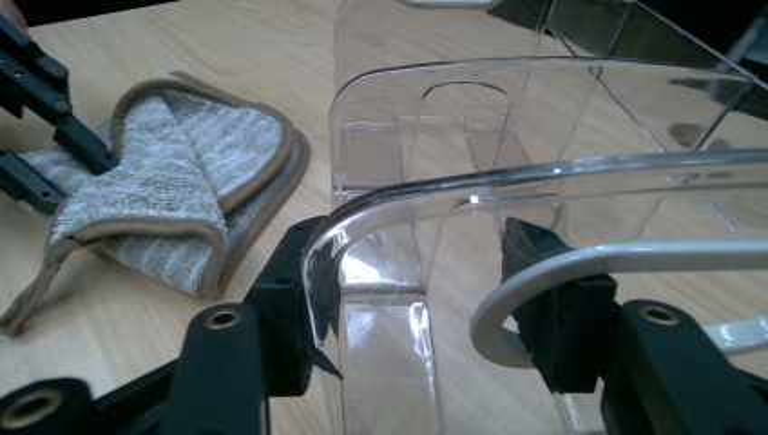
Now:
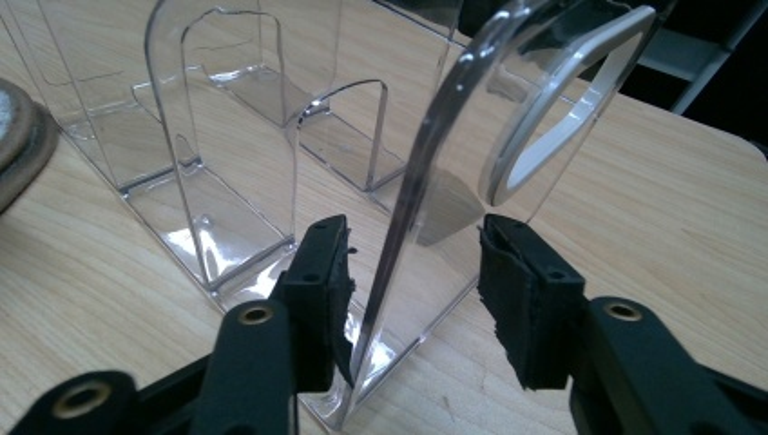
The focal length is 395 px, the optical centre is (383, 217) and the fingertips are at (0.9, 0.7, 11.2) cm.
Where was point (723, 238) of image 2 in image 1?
out of view
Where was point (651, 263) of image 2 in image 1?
out of view
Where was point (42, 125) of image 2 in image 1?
[301, 149]
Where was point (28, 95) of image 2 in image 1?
[292, 125]
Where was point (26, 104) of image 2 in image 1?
[290, 132]
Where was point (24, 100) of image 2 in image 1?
[289, 129]
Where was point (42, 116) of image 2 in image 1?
[301, 142]
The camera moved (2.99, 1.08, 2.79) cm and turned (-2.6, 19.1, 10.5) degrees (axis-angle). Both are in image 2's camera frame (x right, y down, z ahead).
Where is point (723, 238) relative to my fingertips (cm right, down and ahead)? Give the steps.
Match in image 1: out of view, so can't triangulate
Depth ≈ 26.3 cm
Right of the camera ≈ 22.9 cm
Down from the camera ≈ 1.4 cm
From the fingertips = (right, down, depth) − fingertips = (22.9, 1.4, 26.3) − (0.9, 0.7, 11.2) = (22.0, 0.7, 15.1) cm
If I closed now, would that point be between the fingertips? no
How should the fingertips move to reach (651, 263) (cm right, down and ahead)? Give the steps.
Match in image 1: out of view, so can't triangulate
Depth ≈ 23.4 cm
Right of the camera = (x − centre x) × depth ÷ focal length = (651 − 383) × 23.4 ÷ 395 = 15.9 cm
Down from the camera = (y − centre y) × depth ÷ focal length = (263 − 217) × 23.4 ÷ 395 = 2.7 cm
From the fingertips = (right, down, depth) − fingertips = (15.9, 2.7, 23.4) − (0.9, 0.7, 11.2) = (15.0, 2.0, 12.2) cm
If I closed now, would that point be between the fingertips? no
